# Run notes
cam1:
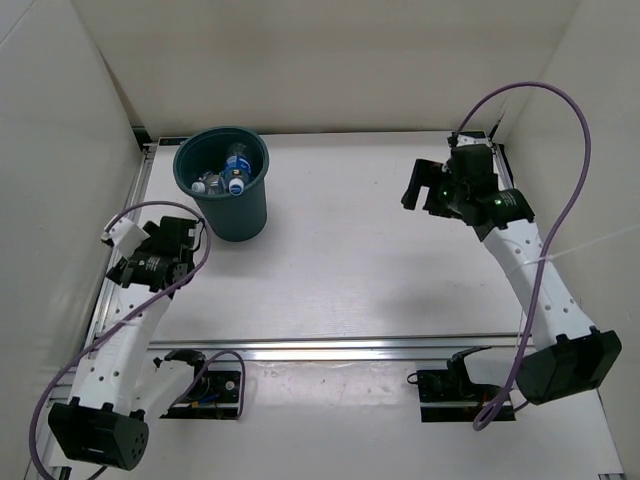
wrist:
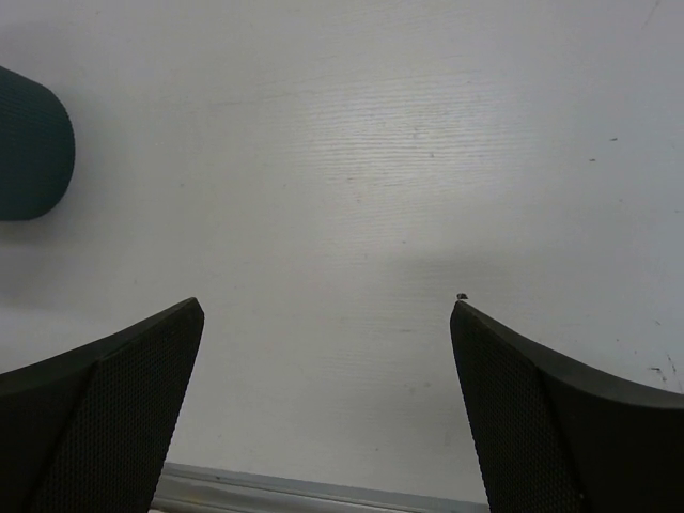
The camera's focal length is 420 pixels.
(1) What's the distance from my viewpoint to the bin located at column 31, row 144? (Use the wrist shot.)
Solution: ~41.9 centimeters
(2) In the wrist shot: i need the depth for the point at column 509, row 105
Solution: ~34.8 centimeters
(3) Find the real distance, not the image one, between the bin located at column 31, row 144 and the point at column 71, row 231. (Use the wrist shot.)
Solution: ~10.3 centimeters
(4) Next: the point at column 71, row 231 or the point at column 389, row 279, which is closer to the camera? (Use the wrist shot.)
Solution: The point at column 389, row 279
